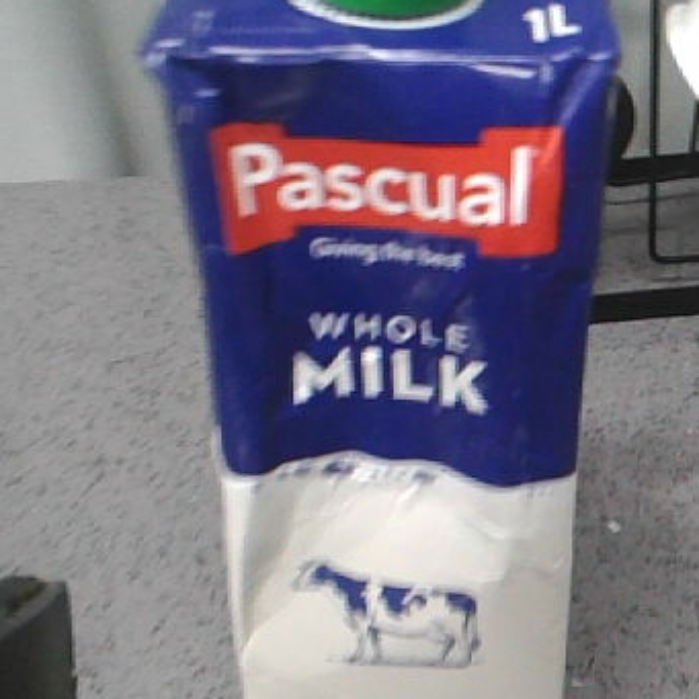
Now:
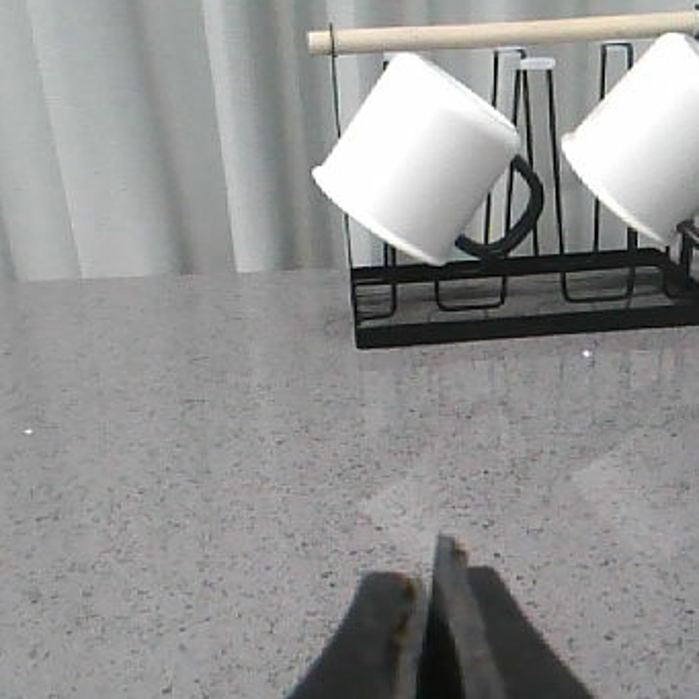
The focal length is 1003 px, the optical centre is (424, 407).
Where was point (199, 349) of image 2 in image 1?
[128, 341]
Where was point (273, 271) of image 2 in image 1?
hidden
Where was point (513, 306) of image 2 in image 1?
hidden
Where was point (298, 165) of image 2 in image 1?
hidden
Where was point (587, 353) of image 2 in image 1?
[689, 363]
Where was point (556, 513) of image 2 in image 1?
out of view
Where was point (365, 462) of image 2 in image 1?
hidden
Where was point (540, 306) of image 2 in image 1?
[612, 258]
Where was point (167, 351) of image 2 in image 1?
[82, 345]
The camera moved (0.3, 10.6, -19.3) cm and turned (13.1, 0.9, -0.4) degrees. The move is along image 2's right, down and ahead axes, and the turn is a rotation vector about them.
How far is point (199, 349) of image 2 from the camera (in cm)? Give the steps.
In image 1: (128, 341)
Lens distortion: small
Without the rotation = (128, 341) rotated by (-13.1, -0.9, 0.4) degrees = (107, 570)
Parallax in y = 570 - 349 = 221 px
Pixels from centre = 570 - 407 = 163 px
Depth = (focal length · move down - pixels from centre · move ahead) / parallax = (1003 · 10.6 - 163 · (-19.3)) / 221 = (10631.8 - (-3145.9)) / 221 = 13777.7 / 221 = 62.3 cm
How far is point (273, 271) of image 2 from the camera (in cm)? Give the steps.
In image 1: hidden, so can't triangulate
Estimated depth ≈ 77.1 cm
